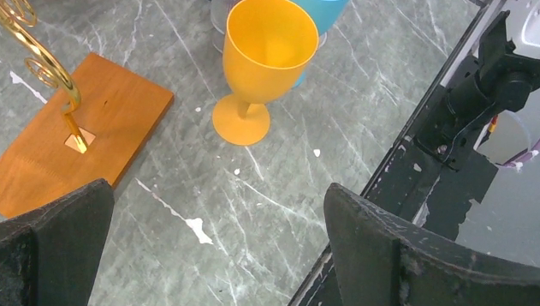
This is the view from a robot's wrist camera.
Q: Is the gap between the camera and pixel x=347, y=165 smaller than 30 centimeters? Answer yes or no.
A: No
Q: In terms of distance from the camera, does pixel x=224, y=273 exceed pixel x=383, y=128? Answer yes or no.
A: No
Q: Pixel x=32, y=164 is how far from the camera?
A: 36.6 centimeters
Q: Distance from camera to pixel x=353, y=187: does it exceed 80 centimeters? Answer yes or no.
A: No
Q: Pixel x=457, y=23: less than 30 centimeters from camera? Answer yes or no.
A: No
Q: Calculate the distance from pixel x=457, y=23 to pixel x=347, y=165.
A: 34.4 centimeters
